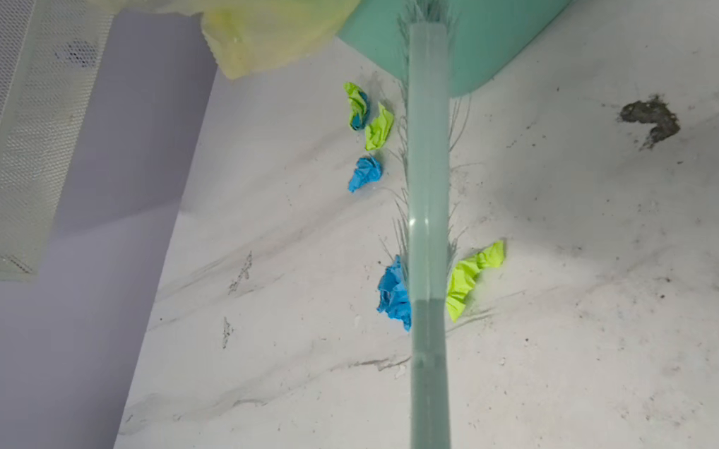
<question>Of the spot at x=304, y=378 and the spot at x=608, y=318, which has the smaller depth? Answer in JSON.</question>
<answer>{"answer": "spot at x=608, y=318"}</answer>
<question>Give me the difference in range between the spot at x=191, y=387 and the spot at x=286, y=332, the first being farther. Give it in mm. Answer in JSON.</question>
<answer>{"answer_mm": 88}</answer>
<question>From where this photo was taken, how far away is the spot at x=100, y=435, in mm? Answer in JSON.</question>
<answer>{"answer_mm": 641}</answer>
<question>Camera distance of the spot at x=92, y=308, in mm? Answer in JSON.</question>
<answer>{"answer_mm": 619}</answer>
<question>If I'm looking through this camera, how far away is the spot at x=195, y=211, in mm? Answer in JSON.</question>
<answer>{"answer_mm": 584}</answer>
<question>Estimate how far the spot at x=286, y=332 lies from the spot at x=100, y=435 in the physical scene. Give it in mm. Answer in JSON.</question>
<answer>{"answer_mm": 390}</answer>
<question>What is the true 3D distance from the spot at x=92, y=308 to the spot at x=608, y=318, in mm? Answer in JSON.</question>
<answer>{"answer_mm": 594}</answer>
